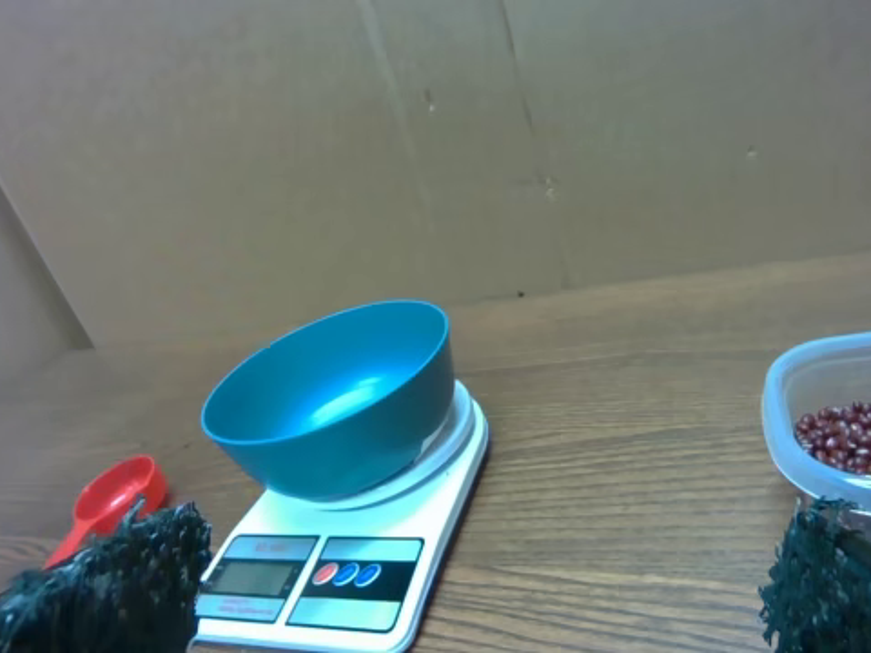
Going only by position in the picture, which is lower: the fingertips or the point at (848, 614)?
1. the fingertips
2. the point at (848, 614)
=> 2.
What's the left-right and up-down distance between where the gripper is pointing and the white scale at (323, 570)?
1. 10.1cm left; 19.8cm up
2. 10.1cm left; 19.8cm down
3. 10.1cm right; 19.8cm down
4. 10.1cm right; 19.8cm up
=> 2.
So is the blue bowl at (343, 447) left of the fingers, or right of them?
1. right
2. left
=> 2.
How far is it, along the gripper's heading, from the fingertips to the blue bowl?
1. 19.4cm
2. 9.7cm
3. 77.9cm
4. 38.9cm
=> 1.
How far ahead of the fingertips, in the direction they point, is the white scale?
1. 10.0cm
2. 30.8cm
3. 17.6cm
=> 3.
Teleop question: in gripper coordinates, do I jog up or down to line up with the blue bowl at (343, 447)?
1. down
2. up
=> 1.
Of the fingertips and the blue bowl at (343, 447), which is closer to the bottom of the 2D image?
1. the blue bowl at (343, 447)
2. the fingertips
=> 2.
